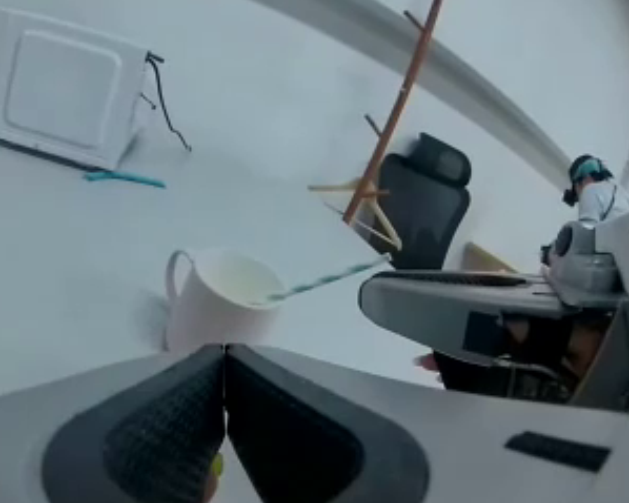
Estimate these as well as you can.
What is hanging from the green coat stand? The stand is brown; a hanger is on it.
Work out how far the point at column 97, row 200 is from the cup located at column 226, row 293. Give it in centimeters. 33.5 cm
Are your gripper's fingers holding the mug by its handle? No, they aren't.
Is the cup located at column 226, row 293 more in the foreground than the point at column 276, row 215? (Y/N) Y
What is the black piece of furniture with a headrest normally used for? Sitting on.
